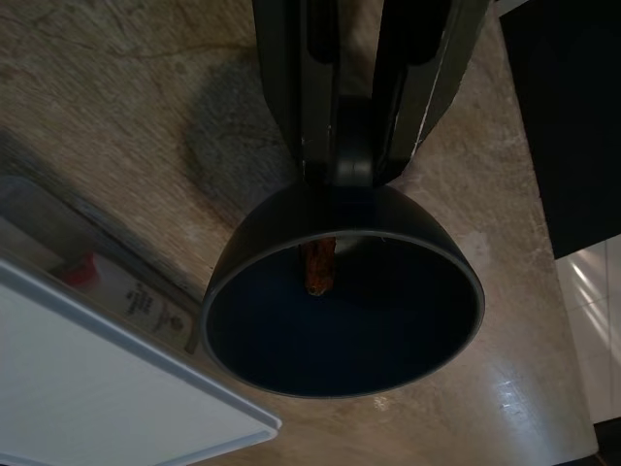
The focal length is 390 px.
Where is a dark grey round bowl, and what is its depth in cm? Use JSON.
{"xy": [402, 310], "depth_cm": 16.1}
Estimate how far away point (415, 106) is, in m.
0.072
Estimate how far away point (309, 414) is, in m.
0.345
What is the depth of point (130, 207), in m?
0.170
